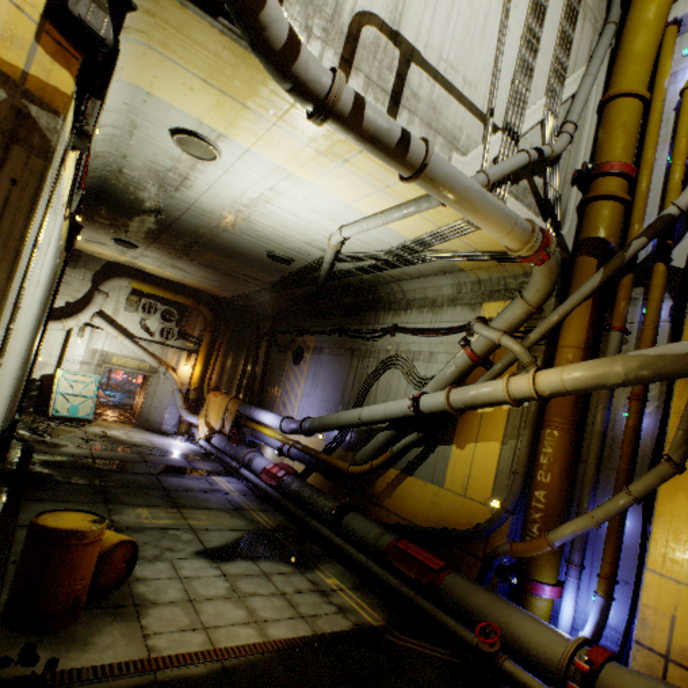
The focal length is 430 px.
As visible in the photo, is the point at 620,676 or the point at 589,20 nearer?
the point at 620,676

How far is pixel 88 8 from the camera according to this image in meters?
4.11

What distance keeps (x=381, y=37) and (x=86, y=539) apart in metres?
7.55

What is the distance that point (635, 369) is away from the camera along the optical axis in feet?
19.3

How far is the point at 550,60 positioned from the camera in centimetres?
826

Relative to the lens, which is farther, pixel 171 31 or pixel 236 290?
pixel 236 290

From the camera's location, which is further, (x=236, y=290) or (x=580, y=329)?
(x=236, y=290)

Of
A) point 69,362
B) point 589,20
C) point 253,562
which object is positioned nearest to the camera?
point 253,562

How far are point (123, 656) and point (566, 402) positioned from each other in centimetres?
750

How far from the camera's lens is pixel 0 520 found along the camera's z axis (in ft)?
26.0

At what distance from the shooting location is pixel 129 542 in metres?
6.41

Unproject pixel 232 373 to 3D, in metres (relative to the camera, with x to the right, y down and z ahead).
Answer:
(-5.85, 1.61, 23.57)

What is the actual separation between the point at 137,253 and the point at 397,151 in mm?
14979

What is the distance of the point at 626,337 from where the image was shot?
766cm

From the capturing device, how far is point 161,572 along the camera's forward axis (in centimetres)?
719

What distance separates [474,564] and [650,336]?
549cm

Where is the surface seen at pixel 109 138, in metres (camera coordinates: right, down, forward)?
(-4.31, -3.78, 8.65)

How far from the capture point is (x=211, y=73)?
238 inches

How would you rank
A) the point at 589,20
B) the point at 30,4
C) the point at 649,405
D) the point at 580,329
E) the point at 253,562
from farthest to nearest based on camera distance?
the point at 589,20 → the point at 253,562 → the point at 580,329 → the point at 649,405 → the point at 30,4

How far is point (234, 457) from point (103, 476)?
5587mm

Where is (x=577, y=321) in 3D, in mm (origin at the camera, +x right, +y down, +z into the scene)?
(4401, -409, 7830)

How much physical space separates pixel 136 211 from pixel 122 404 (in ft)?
55.5

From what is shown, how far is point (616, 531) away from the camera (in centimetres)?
654
